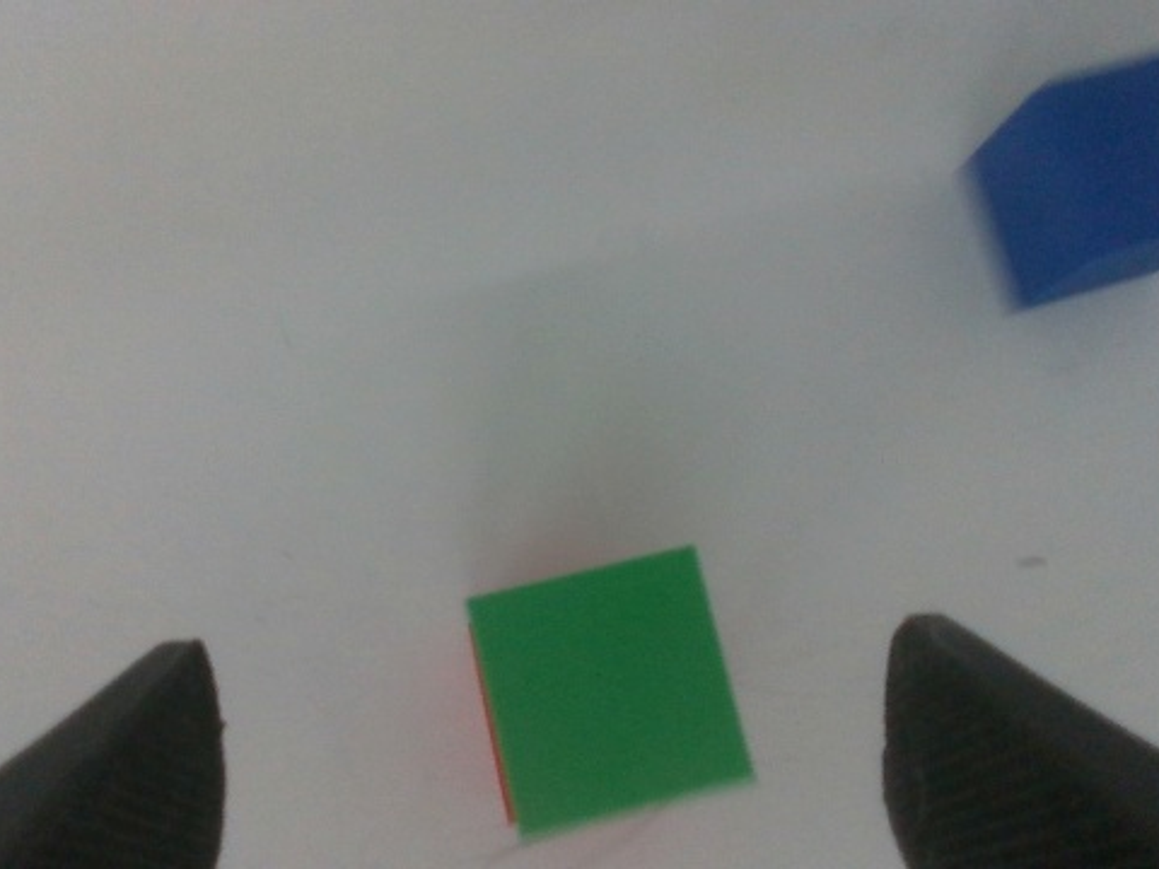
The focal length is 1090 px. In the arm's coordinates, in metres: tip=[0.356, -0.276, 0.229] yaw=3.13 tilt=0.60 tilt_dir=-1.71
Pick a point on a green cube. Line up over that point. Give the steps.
Green cube: at (607, 689)
Spot straight below the gripper: (517, 710)
Offset right in the picture ≈ 0.017 m
Offset up in the picture ≈ 0.004 m
Picture right, in the arm's axes = (cos(yaw), sin(yaw)) = (cos(3.13), sin(3.13)) = (-1.000, 0.012)
Picture up, in the arm's axes = (-sin(yaw), cos(yaw)) = (-0.012, -1.000)
Move = offset right · picture right + offset up · picture up = 0.017 · (-1.000, 0.012) + 0.004 · (-0.012, -1.000) = (-0.017, -0.004) m
New position = tip + move = (0.356, -0.276) + (-0.017, -0.004) = (0.339, -0.280) m
Length of the move = √((-0.017)² + (-0.004)²) = 0.017 m
Lined up already (within 0.02 m)? 0.017 < 0.02, so yes
